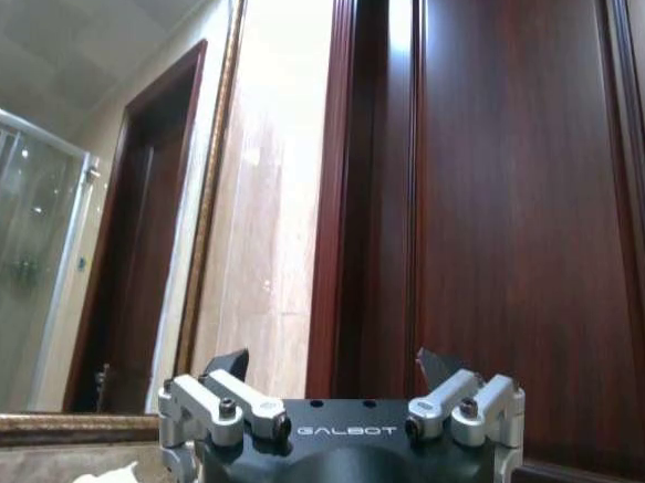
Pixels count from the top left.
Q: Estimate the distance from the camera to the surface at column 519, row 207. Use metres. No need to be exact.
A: 0.7 metres
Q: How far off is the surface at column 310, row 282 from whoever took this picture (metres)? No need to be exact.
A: 0.9 metres
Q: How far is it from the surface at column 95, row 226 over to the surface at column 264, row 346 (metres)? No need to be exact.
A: 1.4 metres
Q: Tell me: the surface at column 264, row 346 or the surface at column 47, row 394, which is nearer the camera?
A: The surface at column 264, row 346
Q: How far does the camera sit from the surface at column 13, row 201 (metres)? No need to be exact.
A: 1.9 metres
